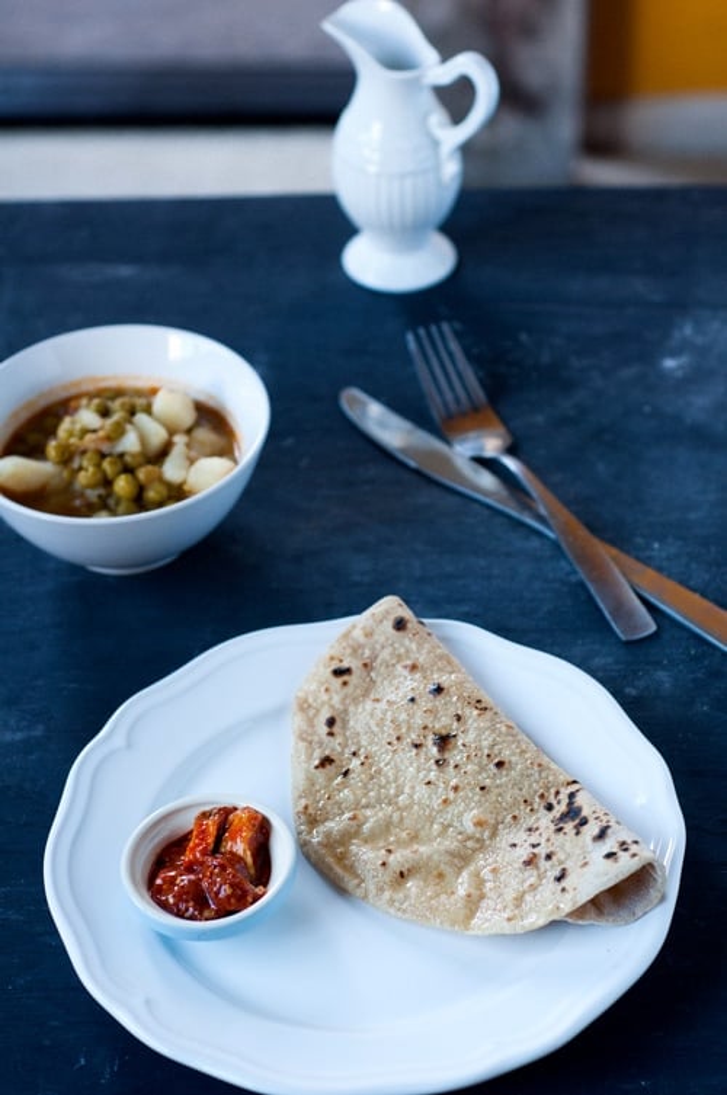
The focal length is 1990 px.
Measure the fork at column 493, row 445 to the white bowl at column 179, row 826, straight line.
28.8 cm.

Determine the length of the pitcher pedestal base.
6.2 cm.

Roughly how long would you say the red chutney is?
5.0 cm.

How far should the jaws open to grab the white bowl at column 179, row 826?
6.4 cm.

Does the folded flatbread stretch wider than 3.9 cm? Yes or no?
Yes.

